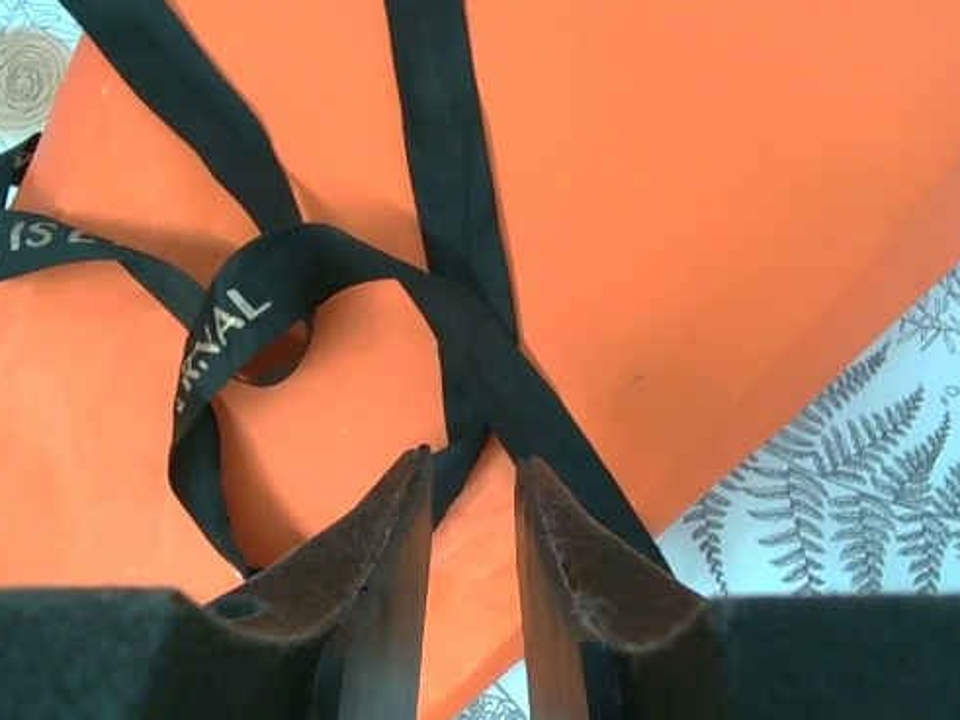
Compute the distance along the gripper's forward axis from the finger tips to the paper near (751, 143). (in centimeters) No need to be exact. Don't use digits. Eleven centimetres.
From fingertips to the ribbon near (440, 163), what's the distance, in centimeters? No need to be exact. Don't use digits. Eleven centimetres.
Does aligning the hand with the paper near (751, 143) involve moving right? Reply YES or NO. YES.
